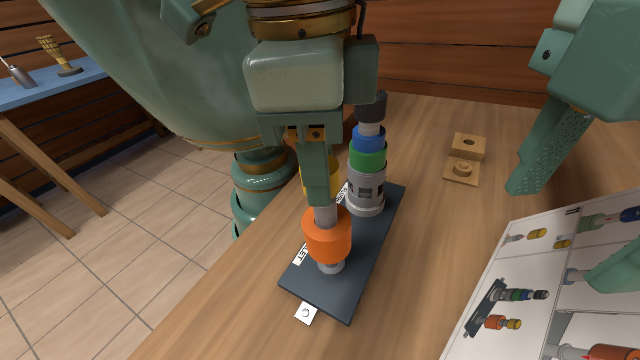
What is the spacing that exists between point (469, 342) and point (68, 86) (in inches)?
74.65

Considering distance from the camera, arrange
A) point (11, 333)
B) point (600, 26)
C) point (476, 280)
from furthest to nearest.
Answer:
point (11, 333) → point (476, 280) → point (600, 26)

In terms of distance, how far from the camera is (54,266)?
129.0cm

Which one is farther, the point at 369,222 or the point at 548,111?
the point at 369,222

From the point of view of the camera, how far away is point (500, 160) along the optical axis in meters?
0.485

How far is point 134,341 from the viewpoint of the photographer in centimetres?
98.0

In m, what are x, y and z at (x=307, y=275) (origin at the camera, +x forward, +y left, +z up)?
(0.327, 0.018, -0.134)

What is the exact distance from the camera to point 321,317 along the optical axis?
297 millimetres

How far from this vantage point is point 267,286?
0.333 metres

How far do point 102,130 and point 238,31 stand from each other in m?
2.392

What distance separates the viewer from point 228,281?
34.4cm

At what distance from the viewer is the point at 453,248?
13.80 inches

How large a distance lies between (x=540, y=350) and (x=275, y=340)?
25.8cm

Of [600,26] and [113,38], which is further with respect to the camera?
[113,38]

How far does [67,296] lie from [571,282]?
182.1 centimetres

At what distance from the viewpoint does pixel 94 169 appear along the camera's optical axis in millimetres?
1970

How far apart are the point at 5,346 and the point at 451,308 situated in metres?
1.781

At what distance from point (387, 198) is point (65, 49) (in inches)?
97.12

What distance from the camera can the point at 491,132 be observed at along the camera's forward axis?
0.560m

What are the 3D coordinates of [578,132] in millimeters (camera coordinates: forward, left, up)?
(138, -153, 28)

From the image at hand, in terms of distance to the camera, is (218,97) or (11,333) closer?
(218,97)

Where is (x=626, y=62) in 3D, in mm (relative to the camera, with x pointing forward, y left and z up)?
(75, -98, 38)

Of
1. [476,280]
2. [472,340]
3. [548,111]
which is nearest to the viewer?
[548,111]
